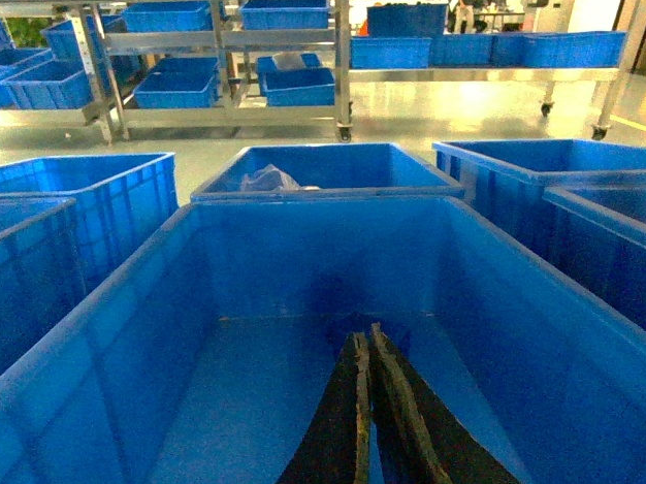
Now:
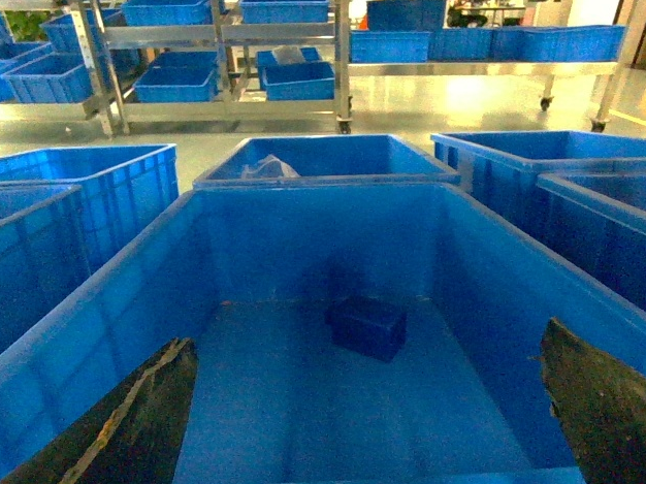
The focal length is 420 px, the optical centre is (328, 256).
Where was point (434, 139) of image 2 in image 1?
[436, 148]
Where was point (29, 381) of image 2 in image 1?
[6, 427]
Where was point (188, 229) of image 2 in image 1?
[184, 246]
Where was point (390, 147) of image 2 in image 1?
[392, 156]
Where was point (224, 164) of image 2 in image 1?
[223, 175]
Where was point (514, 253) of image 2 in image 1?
[523, 275]
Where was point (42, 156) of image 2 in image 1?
[39, 165]
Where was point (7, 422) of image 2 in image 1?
out of view
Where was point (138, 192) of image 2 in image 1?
[136, 203]
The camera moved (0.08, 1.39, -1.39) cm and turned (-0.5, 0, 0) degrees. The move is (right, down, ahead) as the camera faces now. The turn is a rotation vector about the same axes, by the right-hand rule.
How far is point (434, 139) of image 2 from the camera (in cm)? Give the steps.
Match in image 1: (436, 148)
Lens distortion: small
Corrected for the turn = (436, 148) rotated by (0.5, 0, 0) degrees = (436, 144)
Parallax in y = 144 - 139 = 5 px, too small to triangulate
Estimated depth: about 91.4 cm
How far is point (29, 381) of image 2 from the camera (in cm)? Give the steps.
Match in image 1: (6, 427)
Lens distortion: small
Corrected for the turn = (6, 427) rotated by (0.5, 0, 0) degrees = (7, 423)
Parallax in y = 423 - 381 = 42 px
Pixels from centre = 423 - 256 = 167 px
Depth = (focal length * move down - pixels from centre * move ahead) / parallax = (420 * 1.39 - 167 * (-1.39)) / 42 = (583.8 - (-232.13)) / 42 = 815.93 / 42 = 19.4 cm
